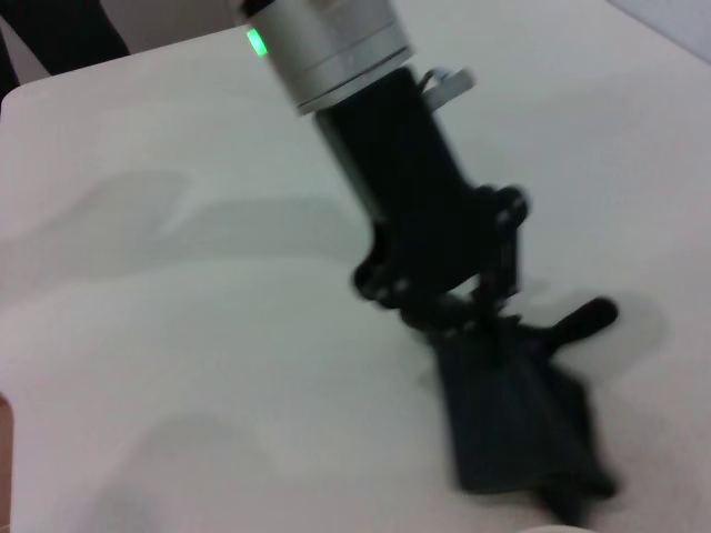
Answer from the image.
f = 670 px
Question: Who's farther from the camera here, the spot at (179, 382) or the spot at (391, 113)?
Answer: spot at (179, 382)

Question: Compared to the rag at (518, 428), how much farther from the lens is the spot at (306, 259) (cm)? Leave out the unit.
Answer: 13.8

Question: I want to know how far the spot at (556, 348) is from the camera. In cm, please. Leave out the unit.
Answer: 37.2

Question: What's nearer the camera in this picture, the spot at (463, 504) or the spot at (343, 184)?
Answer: spot at (463, 504)

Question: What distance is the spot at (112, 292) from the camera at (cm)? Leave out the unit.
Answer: 44.5

